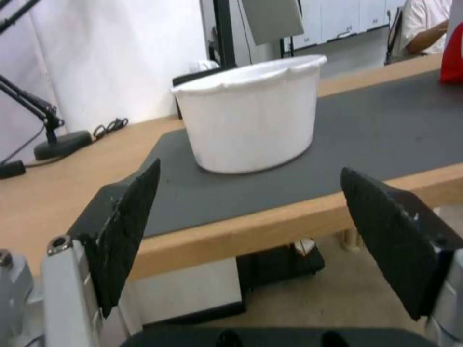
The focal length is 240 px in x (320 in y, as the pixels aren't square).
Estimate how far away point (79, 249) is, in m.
0.075
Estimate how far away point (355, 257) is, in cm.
128.0
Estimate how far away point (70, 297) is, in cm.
6.3
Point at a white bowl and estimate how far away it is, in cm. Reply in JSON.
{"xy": [250, 114], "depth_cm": 28.4}
